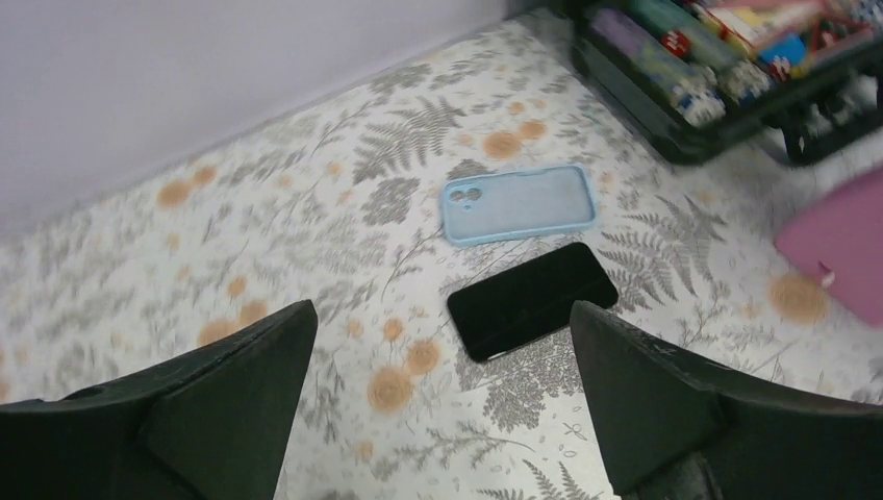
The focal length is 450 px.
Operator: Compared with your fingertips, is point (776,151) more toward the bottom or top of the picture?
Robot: top
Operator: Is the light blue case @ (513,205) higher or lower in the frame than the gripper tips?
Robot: higher
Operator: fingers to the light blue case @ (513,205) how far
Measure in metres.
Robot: 0.329 metres
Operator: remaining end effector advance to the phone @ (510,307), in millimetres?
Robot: 143 millimetres
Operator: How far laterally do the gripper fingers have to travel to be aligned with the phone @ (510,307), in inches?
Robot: right 2.5 inches
